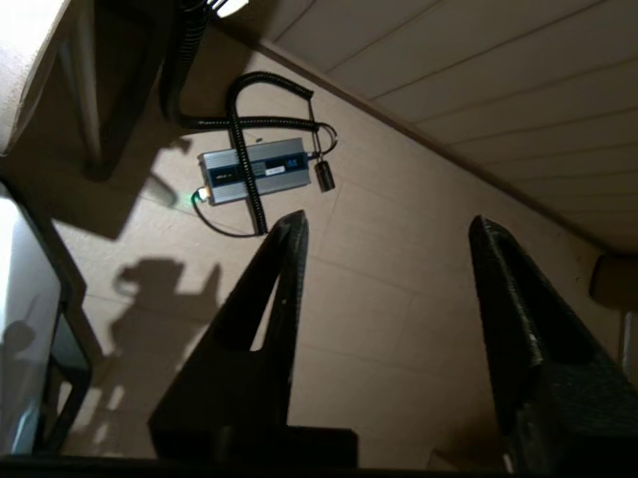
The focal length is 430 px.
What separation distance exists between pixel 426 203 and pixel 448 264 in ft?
0.647

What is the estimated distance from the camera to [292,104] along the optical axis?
3.147 ft

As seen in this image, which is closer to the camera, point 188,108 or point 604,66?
point 604,66

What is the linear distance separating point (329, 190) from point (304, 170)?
0.090m

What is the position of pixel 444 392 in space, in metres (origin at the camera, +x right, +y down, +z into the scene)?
(0.373, 0.458, 1.246)

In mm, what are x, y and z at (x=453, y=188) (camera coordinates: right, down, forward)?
(382, -142, 1192)

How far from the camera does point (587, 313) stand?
1.519 m

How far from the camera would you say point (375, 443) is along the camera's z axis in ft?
3.800

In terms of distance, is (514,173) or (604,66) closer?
(604,66)

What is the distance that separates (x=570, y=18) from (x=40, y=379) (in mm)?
854

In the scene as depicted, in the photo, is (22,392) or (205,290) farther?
(205,290)

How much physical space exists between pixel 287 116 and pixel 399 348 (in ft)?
2.215

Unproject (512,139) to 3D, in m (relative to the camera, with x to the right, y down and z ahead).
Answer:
(0.436, -0.225, 0.932)

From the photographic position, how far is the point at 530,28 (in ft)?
1.948

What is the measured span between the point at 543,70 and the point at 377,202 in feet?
1.668

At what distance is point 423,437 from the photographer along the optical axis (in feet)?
4.026

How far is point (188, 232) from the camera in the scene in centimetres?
87.7

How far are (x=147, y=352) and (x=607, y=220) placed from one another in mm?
1284

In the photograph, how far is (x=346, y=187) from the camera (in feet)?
3.459

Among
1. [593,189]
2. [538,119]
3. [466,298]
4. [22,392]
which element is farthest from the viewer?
[466,298]

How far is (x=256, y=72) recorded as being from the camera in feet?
2.998

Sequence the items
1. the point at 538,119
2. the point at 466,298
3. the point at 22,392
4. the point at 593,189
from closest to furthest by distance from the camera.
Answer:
1. the point at 22,392
2. the point at 538,119
3. the point at 593,189
4. the point at 466,298

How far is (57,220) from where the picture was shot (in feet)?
2.566
